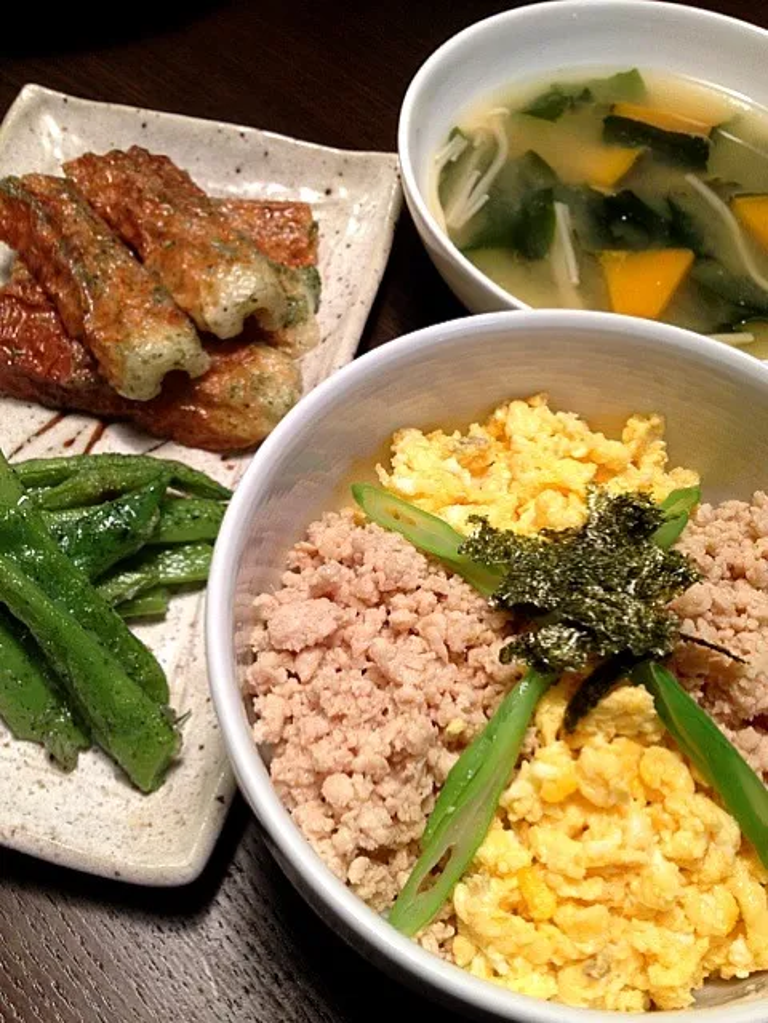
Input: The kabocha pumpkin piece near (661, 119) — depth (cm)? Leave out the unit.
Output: 44.6
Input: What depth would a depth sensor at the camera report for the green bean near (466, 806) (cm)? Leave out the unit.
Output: 27.2
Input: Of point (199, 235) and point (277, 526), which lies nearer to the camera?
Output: point (277, 526)
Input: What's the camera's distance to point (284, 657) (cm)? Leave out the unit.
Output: 28.9
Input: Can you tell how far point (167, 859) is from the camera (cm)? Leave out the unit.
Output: 32.7
